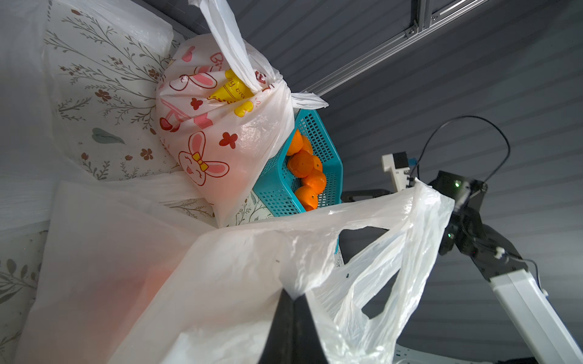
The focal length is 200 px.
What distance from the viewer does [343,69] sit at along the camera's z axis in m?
0.742

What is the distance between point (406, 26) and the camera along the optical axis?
624 millimetres

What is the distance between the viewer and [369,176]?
2.425 ft

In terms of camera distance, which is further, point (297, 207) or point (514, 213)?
point (514, 213)

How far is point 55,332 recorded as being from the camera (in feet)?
0.587

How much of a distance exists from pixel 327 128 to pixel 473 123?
1.459 feet

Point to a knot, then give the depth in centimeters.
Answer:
(265, 86), 29.8 centimeters

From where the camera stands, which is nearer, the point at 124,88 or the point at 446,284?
the point at 124,88

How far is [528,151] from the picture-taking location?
0.538 meters

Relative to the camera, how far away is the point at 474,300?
0.606 meters

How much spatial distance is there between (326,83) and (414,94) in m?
0.301

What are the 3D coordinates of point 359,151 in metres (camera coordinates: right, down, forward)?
(0.251, -0.105, 0.753)

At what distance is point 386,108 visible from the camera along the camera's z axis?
702 mm

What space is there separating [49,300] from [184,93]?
247 mm

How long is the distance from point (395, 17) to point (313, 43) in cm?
24.3

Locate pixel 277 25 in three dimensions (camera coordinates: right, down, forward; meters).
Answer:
(-0.032, -0.353, 0.493)

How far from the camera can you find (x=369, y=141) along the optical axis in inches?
28.89

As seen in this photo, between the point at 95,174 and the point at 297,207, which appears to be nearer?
the point at 95,174
